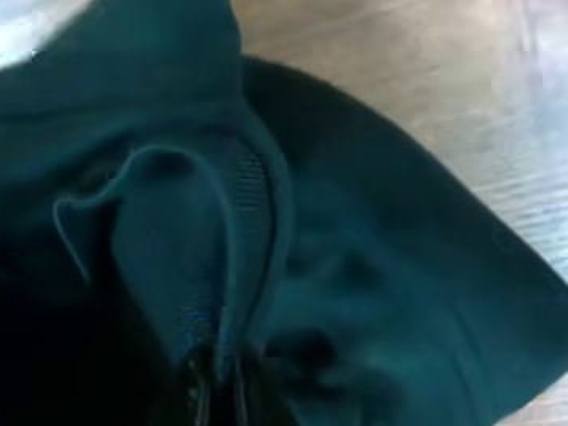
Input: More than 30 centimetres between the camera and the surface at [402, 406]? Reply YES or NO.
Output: NO.
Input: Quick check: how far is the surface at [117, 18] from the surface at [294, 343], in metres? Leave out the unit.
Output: 0.140
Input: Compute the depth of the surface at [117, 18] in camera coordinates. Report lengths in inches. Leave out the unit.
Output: 7.3
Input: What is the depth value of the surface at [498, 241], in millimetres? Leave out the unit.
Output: 201
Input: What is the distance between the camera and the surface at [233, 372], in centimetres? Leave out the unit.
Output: 8.1
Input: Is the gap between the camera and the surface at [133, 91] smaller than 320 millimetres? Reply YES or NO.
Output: YES.
